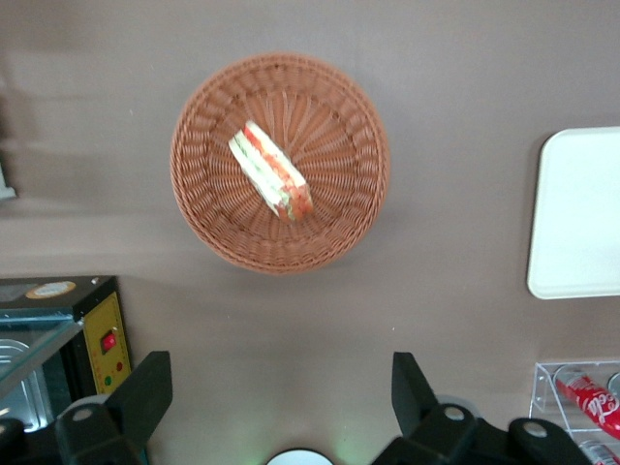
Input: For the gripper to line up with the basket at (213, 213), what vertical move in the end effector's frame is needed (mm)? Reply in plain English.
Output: That's 23 mm up, gripper frame.
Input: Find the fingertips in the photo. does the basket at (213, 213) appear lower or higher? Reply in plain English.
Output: The basket at (213, 213) is higher in the photo.
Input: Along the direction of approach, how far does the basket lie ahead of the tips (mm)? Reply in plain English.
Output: 394 mm forward.
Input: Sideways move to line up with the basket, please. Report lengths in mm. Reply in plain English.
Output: My estimate is 130 mm left.
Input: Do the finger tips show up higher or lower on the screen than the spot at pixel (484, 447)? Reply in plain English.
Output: In the shot, the finger tips appear higher than the spot at pixel (484, 447).
